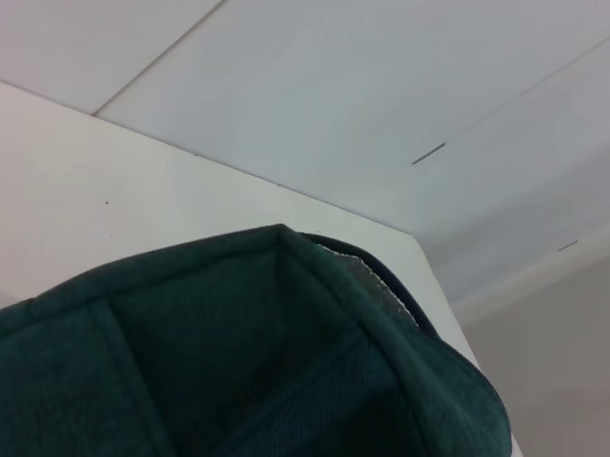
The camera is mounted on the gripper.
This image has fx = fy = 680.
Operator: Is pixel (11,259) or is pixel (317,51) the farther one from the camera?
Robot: pixel (317,51)
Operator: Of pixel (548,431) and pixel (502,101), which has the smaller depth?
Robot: pixel (502,101)
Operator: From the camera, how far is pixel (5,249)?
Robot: 0.381 metres
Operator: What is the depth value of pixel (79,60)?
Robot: 0.458 metres
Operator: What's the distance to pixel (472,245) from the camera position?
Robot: 1.092 metres
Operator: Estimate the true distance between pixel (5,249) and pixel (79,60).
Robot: 0.147 metres
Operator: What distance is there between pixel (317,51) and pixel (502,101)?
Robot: 0.248 metres
